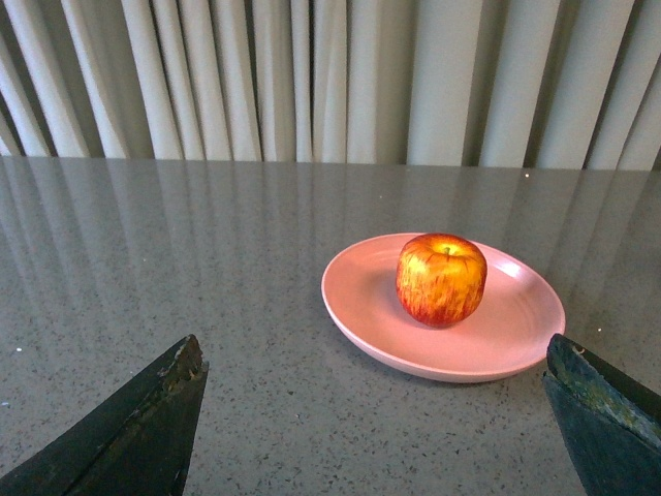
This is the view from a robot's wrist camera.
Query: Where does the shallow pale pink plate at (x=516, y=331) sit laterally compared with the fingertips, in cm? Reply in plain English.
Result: Measured sideways from the fingers, the position of the shallow pale pink plate at (x=516, y=331) is 14.0 centimetres to the right.
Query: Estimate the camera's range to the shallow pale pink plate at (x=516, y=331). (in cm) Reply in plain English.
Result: The distance from the camera to the shallow pale pink plate at (x=516, y=331) comes out to 32.7 centimetres.
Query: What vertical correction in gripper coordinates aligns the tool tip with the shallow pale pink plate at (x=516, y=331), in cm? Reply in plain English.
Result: The up/down move of the end effector in its own frame that lines it up with the shallow pale pink plate at (x=516, y=331) is 14.7 centimetres down.
